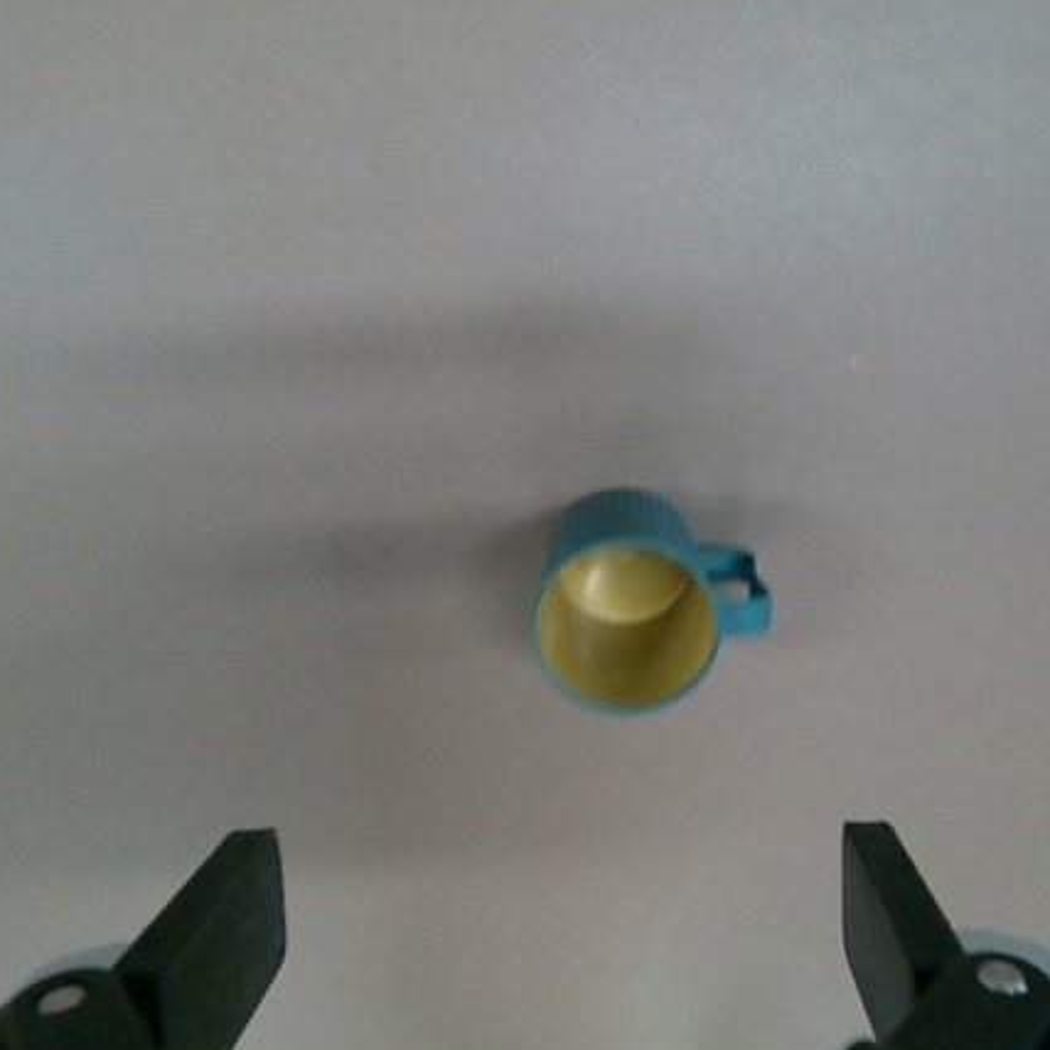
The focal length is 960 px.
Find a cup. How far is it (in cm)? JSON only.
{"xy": [638, 603], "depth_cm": 50.4}
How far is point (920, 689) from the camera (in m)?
0.52
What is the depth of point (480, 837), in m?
0.55
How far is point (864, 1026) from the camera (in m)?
0.58
